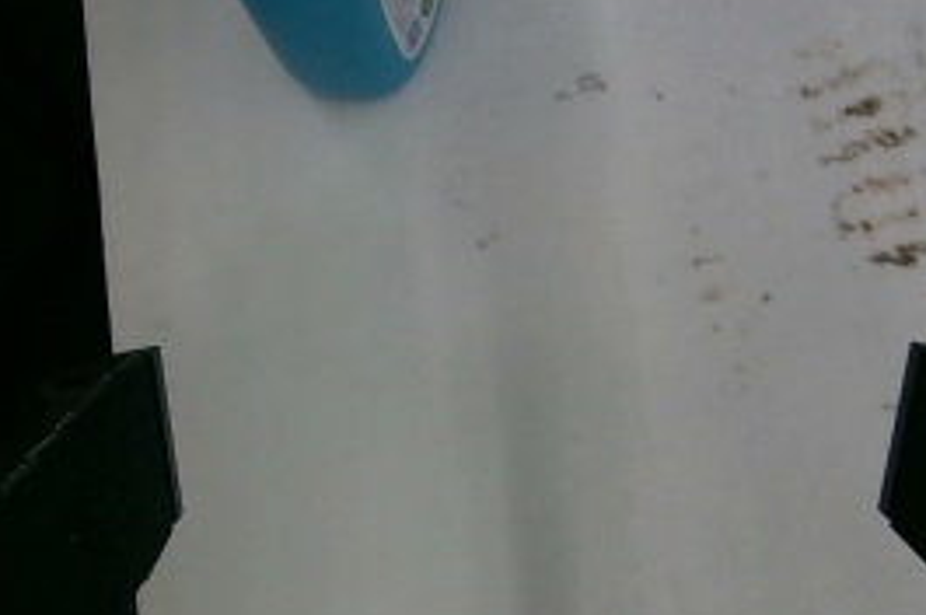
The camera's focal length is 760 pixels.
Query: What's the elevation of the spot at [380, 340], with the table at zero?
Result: It's 0.0 cm up.
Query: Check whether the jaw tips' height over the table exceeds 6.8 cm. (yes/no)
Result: yes
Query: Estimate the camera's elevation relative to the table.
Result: It's 22.5 cm up.
